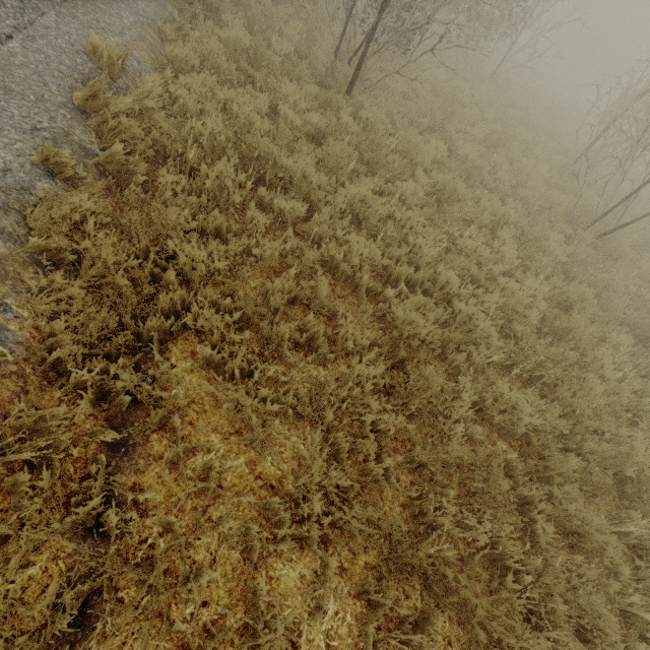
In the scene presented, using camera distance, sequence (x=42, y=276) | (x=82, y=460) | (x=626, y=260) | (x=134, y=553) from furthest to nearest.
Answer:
(x=626, y=260) → (x=42, y=276) → (x=82, y=460) → (x=134, y=553)

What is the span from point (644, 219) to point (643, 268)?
17.0 ft

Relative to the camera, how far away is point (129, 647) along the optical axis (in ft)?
6.54

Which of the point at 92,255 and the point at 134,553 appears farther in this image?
the point at 92,255

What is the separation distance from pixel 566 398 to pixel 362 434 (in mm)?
3048

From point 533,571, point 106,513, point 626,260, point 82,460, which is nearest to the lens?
point 106,513

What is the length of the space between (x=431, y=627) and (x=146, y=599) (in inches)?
83.3

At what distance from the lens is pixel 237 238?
3904 mm

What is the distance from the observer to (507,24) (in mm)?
15602

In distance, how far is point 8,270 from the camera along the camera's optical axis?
100 inches

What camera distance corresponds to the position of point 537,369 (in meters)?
4.81

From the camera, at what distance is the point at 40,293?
8.81ft

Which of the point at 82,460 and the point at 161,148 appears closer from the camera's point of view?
the point at 82,460

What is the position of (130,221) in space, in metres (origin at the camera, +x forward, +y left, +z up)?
(3.59, 2.15, 1.14)

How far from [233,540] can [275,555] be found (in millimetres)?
410

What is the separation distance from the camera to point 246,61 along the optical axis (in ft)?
22.6

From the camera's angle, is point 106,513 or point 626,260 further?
point 626,260

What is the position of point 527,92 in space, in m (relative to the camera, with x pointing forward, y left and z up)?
(18.86, -11.76, 13.47)

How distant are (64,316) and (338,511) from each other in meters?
2.70

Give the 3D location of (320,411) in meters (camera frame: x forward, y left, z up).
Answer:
(2.96, 0.04, -0.79)

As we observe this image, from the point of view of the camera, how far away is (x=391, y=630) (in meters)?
2.56

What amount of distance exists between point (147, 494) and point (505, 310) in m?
5.13
